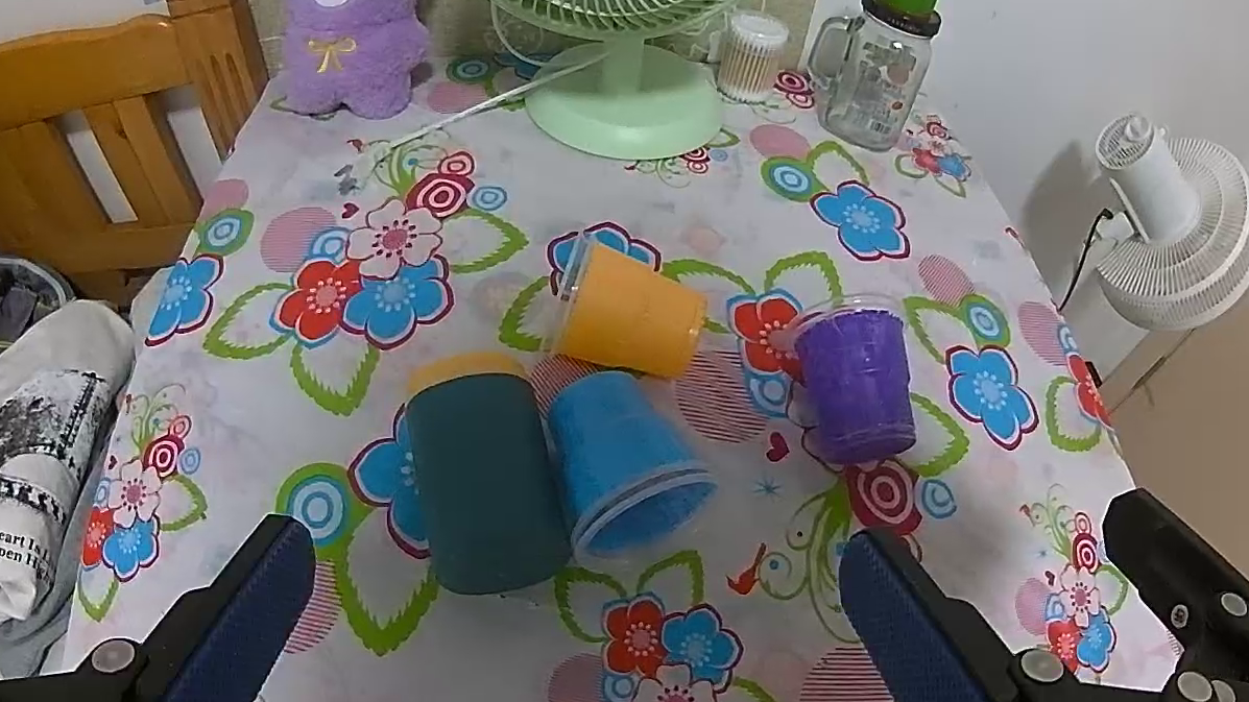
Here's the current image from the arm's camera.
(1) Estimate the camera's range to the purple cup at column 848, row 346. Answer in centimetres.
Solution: About 32.6 centimetres from the camera.
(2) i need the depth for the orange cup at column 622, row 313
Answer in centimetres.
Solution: 33.8 centimetres from the camera.
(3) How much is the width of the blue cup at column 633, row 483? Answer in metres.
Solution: The blue cup at column 633, row 483: about 0.058 metres.
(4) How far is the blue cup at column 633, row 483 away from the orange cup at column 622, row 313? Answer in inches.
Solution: I get 4.2 inches.
